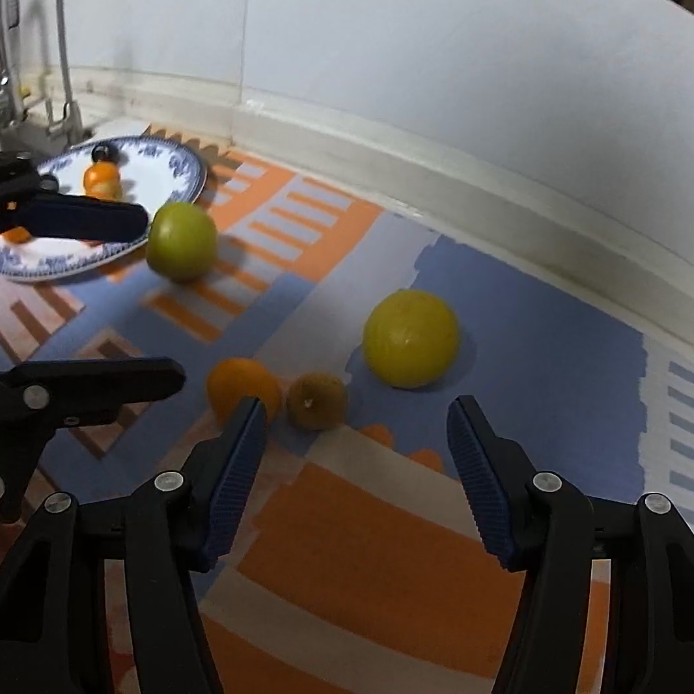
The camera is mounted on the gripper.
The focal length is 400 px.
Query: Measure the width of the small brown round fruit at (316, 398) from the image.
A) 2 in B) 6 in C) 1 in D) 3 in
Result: C) 1 in
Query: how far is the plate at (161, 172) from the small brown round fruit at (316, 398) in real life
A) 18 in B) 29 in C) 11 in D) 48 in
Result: C) 11 in
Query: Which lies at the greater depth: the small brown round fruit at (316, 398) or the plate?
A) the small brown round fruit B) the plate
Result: B) the plate
